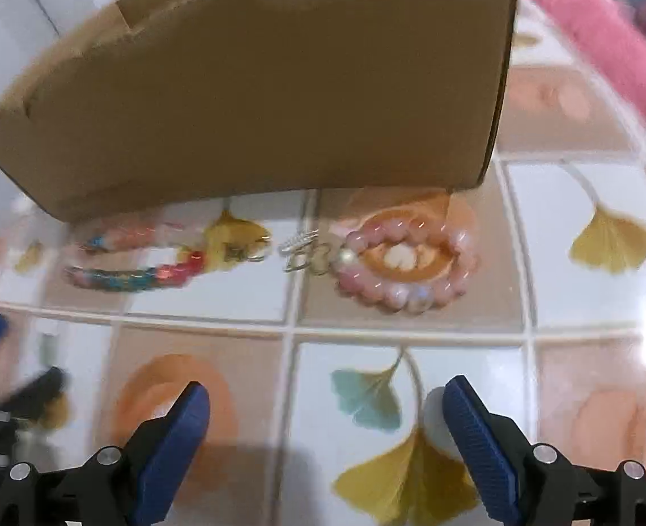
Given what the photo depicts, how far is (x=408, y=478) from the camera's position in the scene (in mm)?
106

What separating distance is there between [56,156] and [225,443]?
0.667 ft

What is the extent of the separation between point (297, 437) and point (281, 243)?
0.090m

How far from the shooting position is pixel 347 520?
102mm

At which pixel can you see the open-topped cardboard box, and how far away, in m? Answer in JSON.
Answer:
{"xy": [271, 84], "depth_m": 0.134}

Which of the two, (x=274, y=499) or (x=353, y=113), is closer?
(x=274, y=499)

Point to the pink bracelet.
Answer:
(404, 266)

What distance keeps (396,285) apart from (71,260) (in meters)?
0.222

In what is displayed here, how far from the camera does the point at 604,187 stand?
0.138 metres

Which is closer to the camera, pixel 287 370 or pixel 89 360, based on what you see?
pixel 287 370

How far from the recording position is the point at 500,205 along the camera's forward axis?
155 mm

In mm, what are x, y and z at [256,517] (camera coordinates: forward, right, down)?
(108, -26, 98)

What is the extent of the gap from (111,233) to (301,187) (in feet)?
0.439

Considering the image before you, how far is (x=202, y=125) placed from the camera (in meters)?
0.155

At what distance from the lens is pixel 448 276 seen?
143 mm

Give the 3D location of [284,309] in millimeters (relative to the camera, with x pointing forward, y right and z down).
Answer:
(151, -17, 20)

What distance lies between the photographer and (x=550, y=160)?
15.7 cm

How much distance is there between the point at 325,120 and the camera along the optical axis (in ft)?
0.482

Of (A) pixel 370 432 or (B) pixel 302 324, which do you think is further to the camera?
(B) pixel 302 324
